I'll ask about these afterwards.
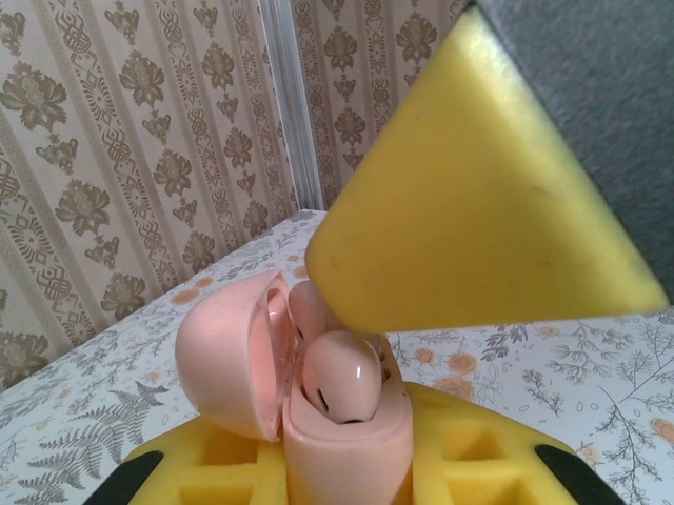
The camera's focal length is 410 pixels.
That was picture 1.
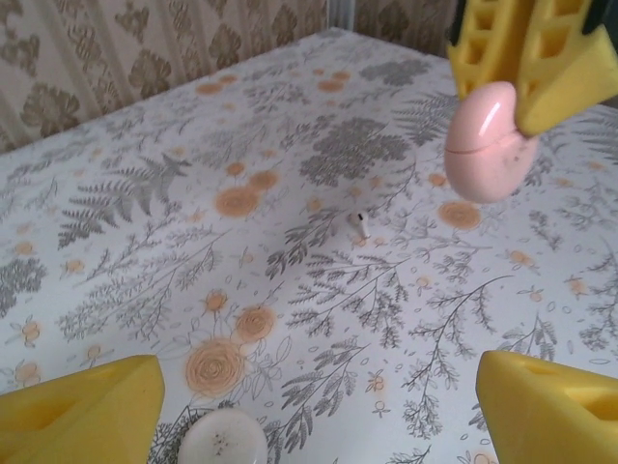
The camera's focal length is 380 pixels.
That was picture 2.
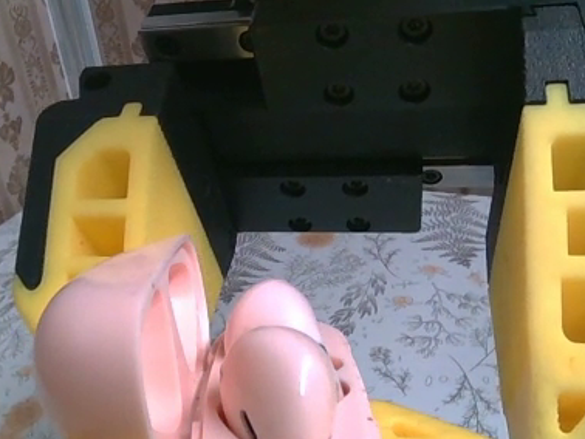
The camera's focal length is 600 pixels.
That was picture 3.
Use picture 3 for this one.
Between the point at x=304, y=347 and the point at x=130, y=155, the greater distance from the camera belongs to the point at x=130, y=155.
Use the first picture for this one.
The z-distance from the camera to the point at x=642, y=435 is 315 millimeters.
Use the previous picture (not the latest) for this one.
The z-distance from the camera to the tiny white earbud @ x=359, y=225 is 353 millimeters.
